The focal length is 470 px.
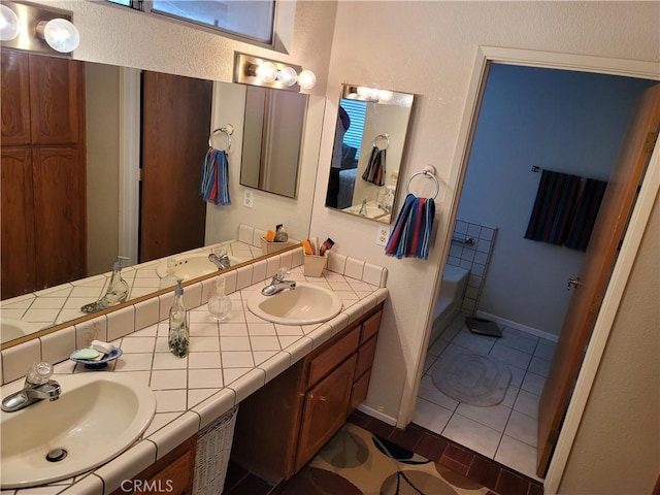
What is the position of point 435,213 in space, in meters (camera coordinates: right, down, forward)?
(0.53, -0.17, 2.37)

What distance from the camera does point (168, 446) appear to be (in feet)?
4.26

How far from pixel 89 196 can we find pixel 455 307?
3338mm

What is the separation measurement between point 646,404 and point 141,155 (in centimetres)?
236

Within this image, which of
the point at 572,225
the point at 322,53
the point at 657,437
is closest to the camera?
the point at 657,437

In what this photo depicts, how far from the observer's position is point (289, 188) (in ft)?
8.68

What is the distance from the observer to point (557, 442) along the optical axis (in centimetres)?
235

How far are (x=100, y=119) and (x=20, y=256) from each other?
51cm

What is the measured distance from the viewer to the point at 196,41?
6.19ft

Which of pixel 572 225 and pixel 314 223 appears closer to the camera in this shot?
pixel 314 223

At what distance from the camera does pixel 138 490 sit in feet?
4.13

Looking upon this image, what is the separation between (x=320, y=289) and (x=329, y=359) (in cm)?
42

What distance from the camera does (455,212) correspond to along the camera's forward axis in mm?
2381

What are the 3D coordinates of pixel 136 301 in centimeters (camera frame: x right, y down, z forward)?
(-73, 20, 178)

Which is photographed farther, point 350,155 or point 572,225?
point 572,225

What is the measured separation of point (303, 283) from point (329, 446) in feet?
2.91

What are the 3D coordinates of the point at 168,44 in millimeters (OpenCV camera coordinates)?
(-609, -764, 1777)

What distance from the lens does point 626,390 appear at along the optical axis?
2098 millimetres

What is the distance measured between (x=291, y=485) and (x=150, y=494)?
1.09 m

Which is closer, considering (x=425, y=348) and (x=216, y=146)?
(x=216, y=146)

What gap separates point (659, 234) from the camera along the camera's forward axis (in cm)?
192

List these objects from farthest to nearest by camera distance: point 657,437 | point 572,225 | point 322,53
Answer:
point 572,225 → point 322,53 → point 657,437

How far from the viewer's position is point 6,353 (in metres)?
1.36
